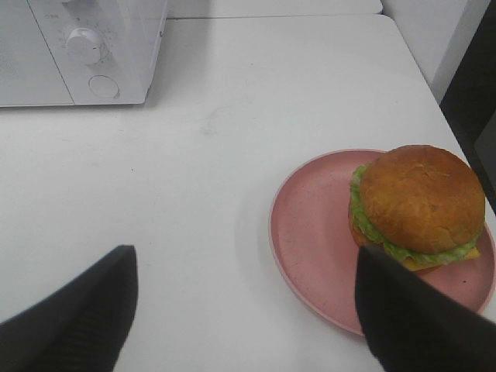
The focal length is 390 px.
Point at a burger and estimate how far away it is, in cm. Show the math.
Location: (419, 204)
Opposite edges: (417, 145), (417, 270)
Size in the image = 270 - 145 = 125 px
Real size ~ 10.9 cm
Depth = focal length * real size / size in the image = 390 * 10.9 / 125 = 34.0 cm
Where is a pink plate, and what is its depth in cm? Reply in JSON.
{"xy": [311, 224], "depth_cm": 40.0}
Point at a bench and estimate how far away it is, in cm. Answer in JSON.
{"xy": [155, 194], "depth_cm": 43.1}
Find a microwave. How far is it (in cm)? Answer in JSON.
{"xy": [85, 54], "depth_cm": 43.5}
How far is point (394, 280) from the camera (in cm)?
9.6
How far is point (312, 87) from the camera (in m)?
0.549
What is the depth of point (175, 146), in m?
0.479
